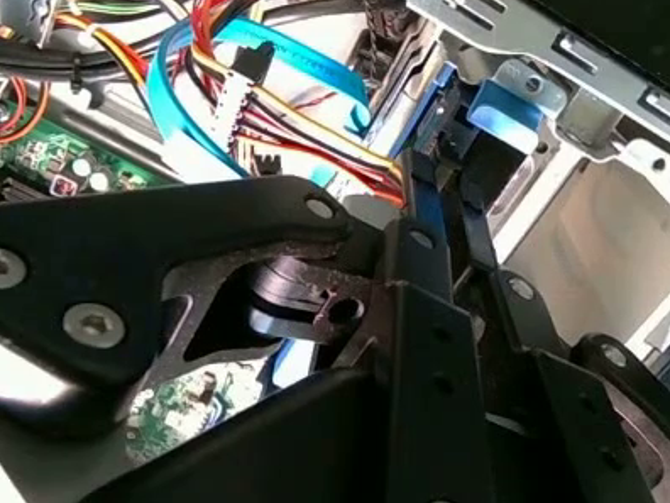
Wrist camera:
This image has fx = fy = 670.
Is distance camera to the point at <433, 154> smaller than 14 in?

yep

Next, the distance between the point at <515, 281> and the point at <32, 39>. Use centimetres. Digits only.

21

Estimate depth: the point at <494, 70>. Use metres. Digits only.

0.15

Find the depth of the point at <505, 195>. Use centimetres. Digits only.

17

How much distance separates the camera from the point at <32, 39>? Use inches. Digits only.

10

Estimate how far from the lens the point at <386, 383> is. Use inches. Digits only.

3

